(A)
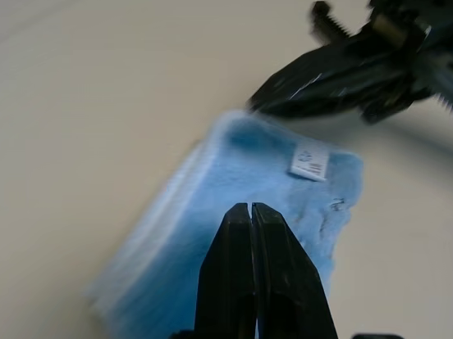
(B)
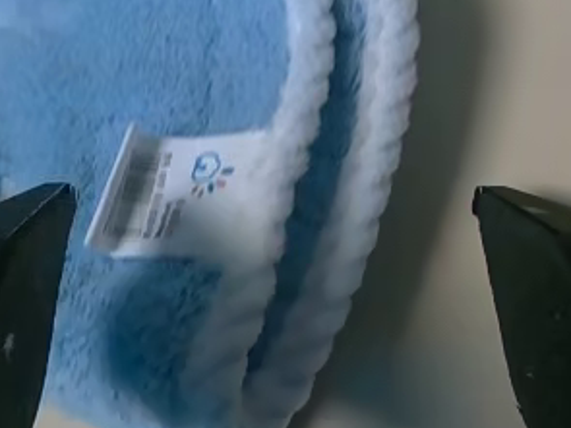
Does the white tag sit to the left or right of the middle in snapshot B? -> left
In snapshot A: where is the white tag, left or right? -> right
